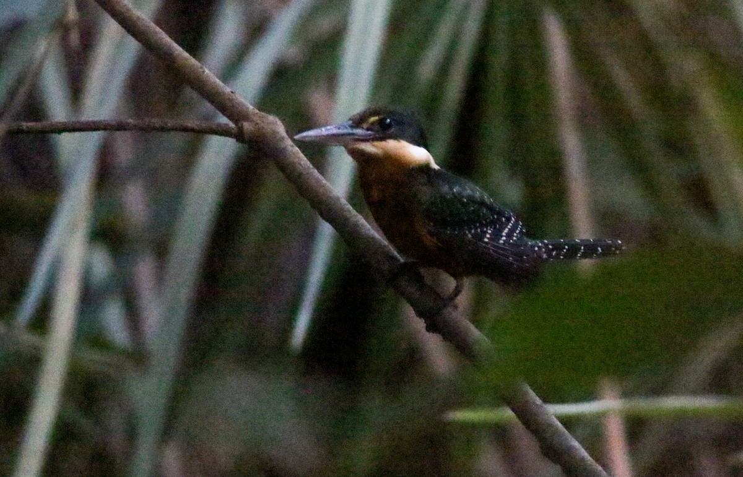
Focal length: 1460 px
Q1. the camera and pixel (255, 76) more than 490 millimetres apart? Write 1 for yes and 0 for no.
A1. 1

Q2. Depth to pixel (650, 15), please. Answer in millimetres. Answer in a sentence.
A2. The estimated depth of pixel (650, 15) from the camera is 1005 millimetres.

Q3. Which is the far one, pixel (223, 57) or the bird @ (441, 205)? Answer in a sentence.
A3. When pixel (223, 57) and the bird @ (441, 205) are compared by camera distance, the farther is pixel (223, 57).

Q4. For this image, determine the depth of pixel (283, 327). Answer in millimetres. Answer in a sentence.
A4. Relative to the camera, pixel (283, 327) sits at a depth of 1216 millimetres.

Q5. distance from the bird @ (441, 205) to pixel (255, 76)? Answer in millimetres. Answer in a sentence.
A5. Going straight from the bird @ (441, 205) to pixel (255, 76) covers 148 millimetres.

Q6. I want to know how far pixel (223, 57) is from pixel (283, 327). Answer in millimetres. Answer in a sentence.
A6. Going straight from pixel (223, 57) to pixel (283, 327) covers 259 millimetres.

